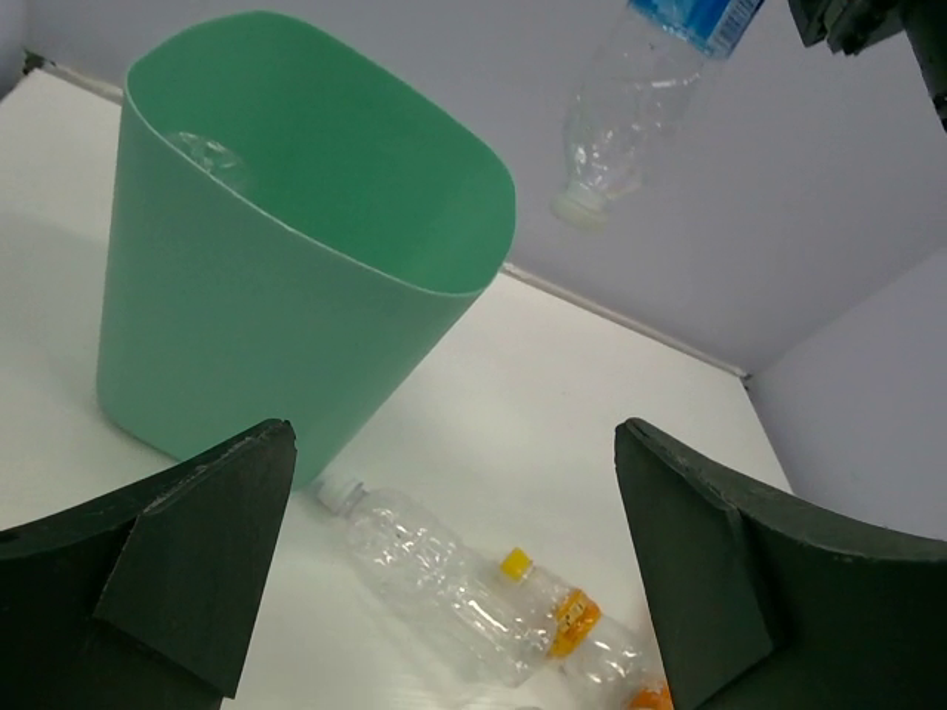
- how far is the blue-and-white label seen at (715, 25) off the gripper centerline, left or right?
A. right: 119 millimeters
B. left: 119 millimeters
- A
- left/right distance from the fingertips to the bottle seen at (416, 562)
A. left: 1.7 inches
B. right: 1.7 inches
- A
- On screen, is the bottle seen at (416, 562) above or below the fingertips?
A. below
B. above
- A
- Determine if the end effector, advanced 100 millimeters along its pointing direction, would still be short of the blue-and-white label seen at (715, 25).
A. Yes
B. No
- A
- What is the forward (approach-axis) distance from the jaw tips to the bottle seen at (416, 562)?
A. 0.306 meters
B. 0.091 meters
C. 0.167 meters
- B
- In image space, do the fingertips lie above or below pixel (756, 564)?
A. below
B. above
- B
